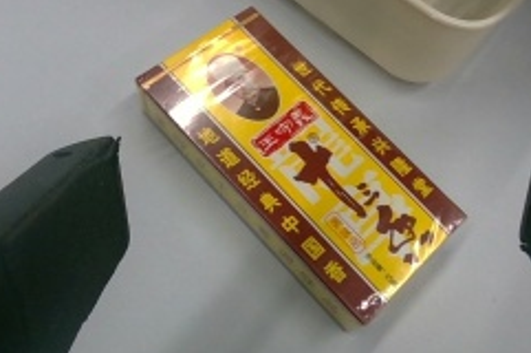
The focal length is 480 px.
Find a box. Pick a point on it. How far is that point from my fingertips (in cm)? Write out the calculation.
Where the fingertips would meet: pixel (315, 164), depth ≈ 10.8 cm
Box: pixel (331, 195), depth ≈ 17.1 cm
Ahead = object depth - fingertip depth = 17.1 - 10.8 = 6.3 cm
Right of the fingertips ≈ 0.8 cm
Down from the fingertips ≈ 0.8 cm
Distance = √(ahead² + right² + down²) = √(6.3² + 0.8² + 0.8²) = 6.4 cm
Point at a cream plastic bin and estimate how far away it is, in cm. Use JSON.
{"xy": [417, 25], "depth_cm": 18.3}
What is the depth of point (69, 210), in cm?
7.2
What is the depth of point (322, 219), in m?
0.167
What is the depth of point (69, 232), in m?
0.073
